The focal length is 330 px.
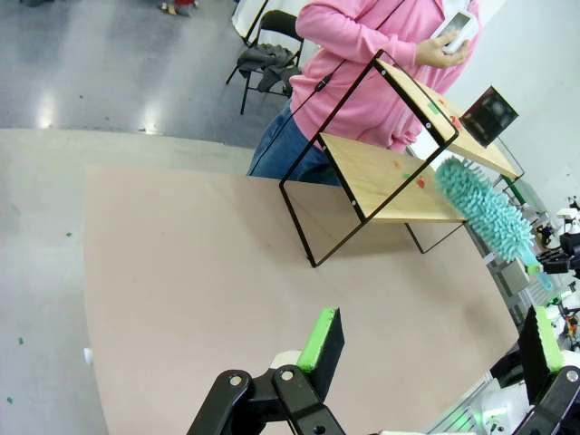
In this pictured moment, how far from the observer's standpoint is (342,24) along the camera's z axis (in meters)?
0.596
